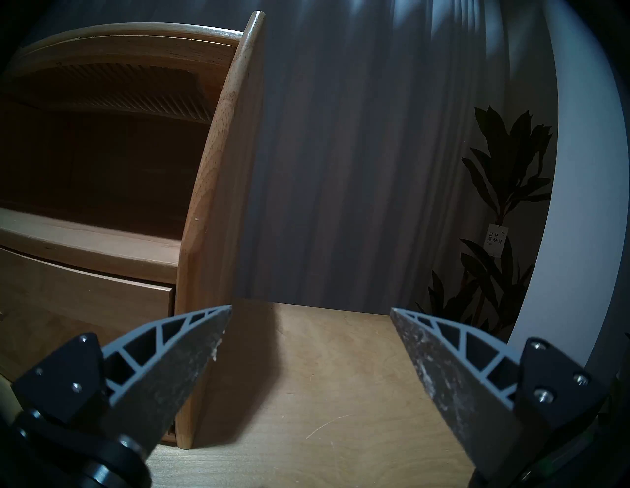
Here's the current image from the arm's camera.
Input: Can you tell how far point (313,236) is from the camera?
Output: Around 41.7 in.
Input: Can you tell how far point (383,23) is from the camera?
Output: Around 37.8 in.
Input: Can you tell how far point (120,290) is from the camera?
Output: Around 5.6 in.
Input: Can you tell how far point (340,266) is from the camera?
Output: Around 43.4 in.
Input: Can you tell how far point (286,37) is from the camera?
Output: Around 36.3 in.
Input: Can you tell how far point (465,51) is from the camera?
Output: Around 39.9 in.
